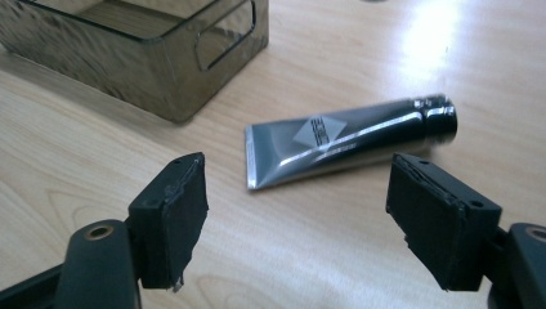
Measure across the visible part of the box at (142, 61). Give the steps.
True size ≈ 22.2 cm
Endpoints: (34, 61), (249, 61)
Size in the image = 249 - 34 = 215 px
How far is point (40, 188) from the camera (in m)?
0.197
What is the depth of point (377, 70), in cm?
27.7
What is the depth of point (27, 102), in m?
0.254
